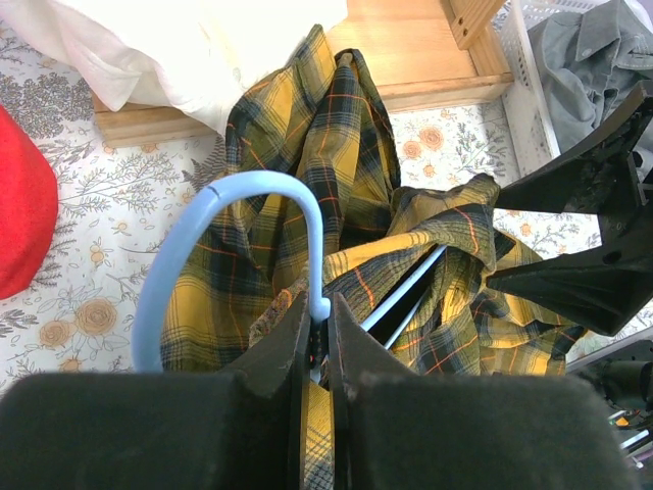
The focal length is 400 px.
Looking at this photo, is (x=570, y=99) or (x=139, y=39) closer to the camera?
(x=139, y=39)

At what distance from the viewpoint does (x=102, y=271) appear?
16.97 inches

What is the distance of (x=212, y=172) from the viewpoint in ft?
1.61

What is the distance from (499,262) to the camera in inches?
11.28

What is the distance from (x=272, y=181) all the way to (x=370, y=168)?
427 mm

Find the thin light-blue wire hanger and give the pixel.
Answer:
(188,226)

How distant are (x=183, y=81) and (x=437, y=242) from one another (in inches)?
9.76

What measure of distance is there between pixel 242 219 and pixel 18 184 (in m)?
0.24

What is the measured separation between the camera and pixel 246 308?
379mm

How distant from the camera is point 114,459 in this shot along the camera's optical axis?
1.18 inches

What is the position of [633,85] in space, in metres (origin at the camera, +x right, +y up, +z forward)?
(0.421, 0.229, 0.542)

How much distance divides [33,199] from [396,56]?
0.52m

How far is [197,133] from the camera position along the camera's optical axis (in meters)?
0.49

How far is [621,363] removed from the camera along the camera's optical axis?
0.54 metres

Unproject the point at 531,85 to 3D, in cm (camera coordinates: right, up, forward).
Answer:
(27.7, 22.7, 53.8)

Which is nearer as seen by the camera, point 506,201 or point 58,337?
point 506,201

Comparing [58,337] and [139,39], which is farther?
[58,337]

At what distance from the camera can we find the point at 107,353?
16.23 inches
